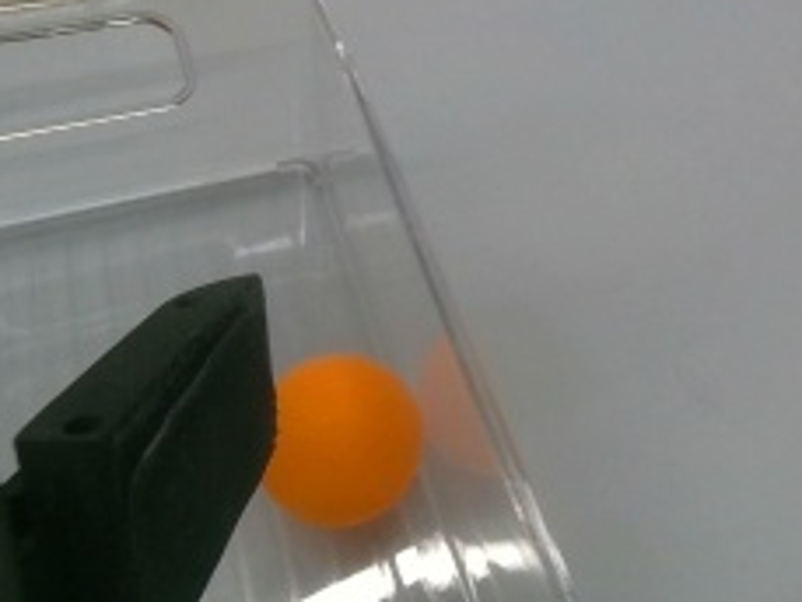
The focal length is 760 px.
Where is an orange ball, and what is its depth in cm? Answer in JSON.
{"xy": [344, 463], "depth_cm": 16.6}
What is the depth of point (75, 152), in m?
0.256
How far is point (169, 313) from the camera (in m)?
0.087
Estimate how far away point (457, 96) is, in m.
0.290
